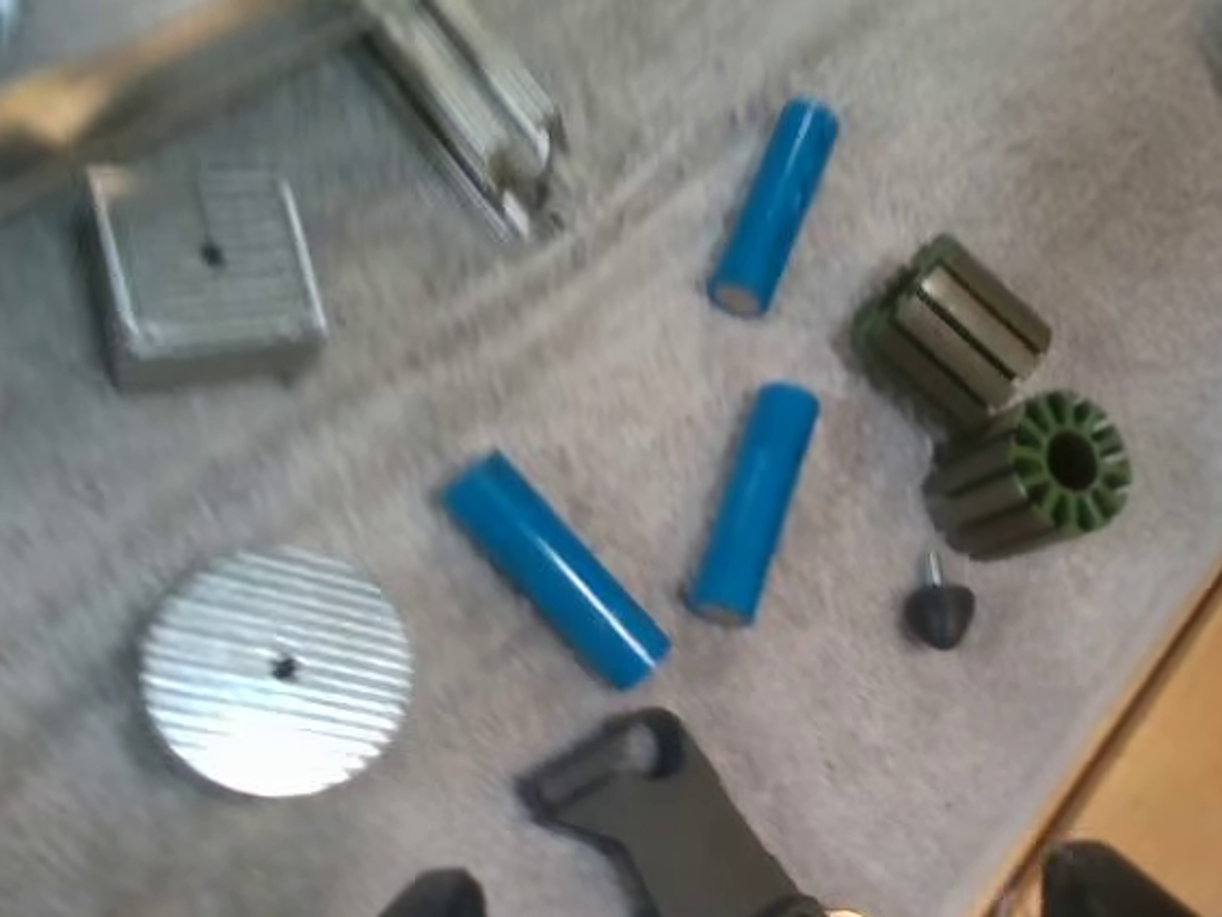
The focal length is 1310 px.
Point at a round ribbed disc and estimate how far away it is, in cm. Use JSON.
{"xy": [275, 680], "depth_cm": 25.9}
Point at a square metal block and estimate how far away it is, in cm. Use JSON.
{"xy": [208, 280], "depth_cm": 27.0}
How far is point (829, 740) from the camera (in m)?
0.344
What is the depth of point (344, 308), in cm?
31.1
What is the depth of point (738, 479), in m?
0.336
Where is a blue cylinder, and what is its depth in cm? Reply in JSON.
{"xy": [492, 502], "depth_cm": 30.2}
